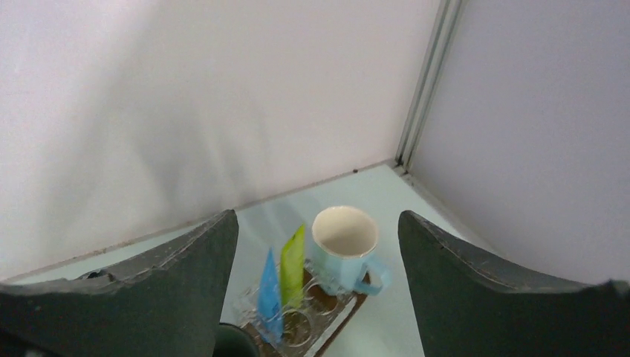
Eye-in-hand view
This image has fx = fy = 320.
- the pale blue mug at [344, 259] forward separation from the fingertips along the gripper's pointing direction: 80 millimetres
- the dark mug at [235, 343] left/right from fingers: left by 83 millimetres
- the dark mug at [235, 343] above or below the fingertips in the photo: below
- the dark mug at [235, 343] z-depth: 324 millimetres
